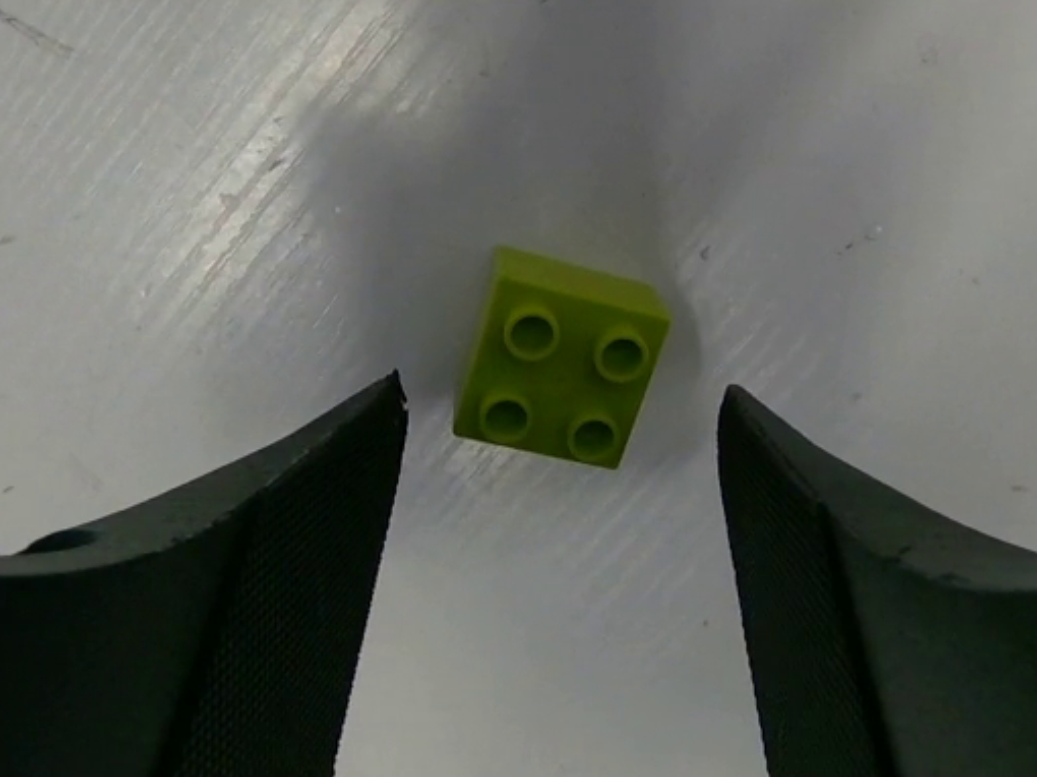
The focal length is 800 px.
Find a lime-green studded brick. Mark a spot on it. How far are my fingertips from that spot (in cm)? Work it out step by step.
Where the fingertips would meet: pixel (557, 398), depth ≈ 14.9 cm
Lime-green studded brick: pixel (572, 338), depth ≈ 13.8 cm
Ahead = object depth - fingertip depth = 13.8 - 14.9 = -1.1 cm
Right of the fingertips ≈ 0.3 cm
Down from the fingertips ≈ -1.2 cm
Distance = sqrt(ahead^2 + right^2 + down^2) = sqrt((-1.1)^2 + 0.3^2 + (-1.2)^2) = 1.7 cm
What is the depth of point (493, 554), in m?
0.173
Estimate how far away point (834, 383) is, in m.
0.169
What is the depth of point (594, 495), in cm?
17.1
